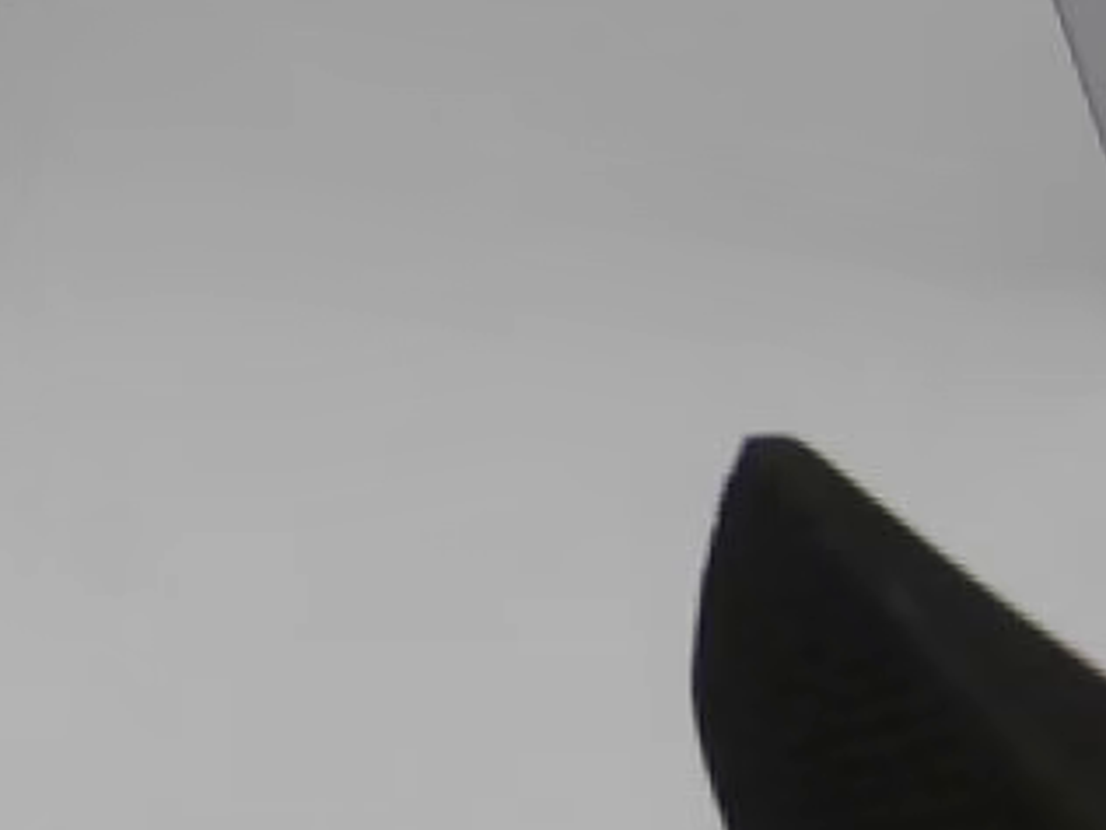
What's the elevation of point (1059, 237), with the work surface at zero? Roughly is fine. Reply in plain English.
It's 0.00 m up.
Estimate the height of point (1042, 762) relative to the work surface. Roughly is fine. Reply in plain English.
Its height is 0.26 m.
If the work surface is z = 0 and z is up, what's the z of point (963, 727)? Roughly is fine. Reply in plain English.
It's 0.26 m up.
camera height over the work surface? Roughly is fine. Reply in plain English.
It's 0.34 m up.
